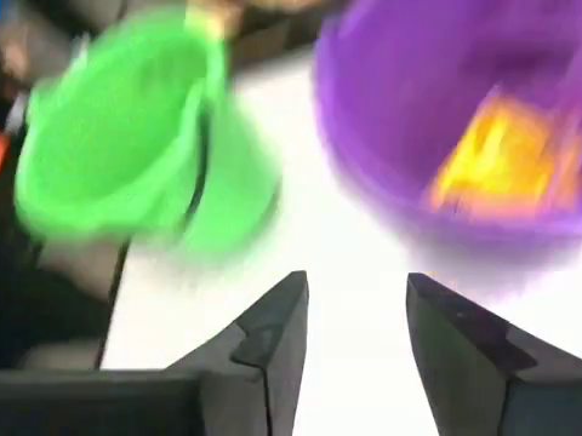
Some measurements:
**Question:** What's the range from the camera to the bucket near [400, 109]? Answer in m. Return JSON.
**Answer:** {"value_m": 0.224}

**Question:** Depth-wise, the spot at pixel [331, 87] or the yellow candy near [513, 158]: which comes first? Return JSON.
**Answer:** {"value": "spot at pixel [331, 87]"}

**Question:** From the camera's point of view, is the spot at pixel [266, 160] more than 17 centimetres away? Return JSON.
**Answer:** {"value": true}

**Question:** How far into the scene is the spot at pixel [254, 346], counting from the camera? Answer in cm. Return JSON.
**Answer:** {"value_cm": 6.4}

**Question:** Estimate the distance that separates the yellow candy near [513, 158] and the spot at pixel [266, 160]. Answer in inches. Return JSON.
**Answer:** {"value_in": 7.0}

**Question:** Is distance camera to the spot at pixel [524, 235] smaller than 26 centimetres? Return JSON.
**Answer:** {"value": true}

